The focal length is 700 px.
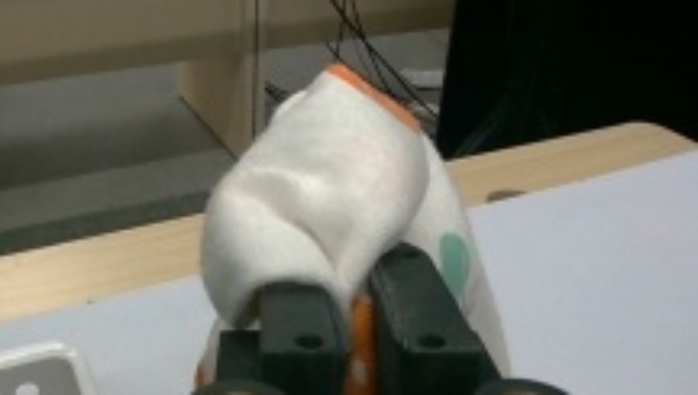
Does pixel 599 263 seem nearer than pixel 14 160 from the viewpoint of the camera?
Yes

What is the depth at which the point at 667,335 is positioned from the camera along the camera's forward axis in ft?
1.417

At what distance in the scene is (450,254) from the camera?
0.128 m

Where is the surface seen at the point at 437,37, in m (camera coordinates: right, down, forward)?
(0.315, -0.577, 2.633)

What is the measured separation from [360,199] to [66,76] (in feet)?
5.547

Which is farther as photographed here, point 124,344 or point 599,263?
point 599,263

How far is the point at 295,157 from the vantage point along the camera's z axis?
0.113m

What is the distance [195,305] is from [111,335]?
2.10 inches

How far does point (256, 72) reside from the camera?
186.3 cm

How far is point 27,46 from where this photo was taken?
5.076ft

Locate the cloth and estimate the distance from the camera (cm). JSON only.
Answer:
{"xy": [331, 189], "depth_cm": 10.6}

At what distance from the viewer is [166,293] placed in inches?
16.53

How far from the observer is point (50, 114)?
85.74 inches

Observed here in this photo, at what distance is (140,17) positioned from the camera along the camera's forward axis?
164.9cm

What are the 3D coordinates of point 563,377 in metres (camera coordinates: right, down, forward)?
(0.117, 0.099, 0.391)

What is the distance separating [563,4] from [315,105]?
1464 mm

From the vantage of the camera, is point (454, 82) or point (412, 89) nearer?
point (454, 82)

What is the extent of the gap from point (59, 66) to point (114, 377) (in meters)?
1.430
